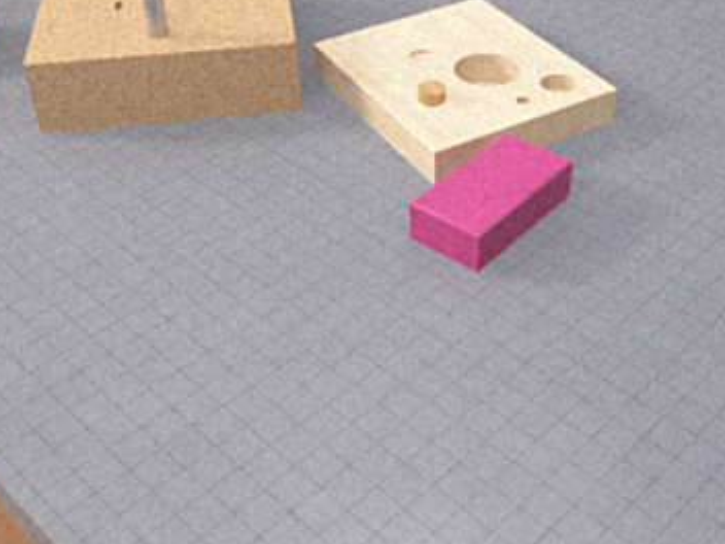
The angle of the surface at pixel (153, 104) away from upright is 0°.
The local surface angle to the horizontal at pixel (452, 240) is 90°.
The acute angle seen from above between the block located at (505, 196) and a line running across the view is 48°.
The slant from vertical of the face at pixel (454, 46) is 90°.
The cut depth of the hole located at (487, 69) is 2 centimeters.
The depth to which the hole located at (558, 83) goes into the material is 1 centimeter.
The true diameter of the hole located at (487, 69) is 4 centimeters.
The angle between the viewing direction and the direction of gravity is 50°.
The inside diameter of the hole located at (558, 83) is 2 centimeters.
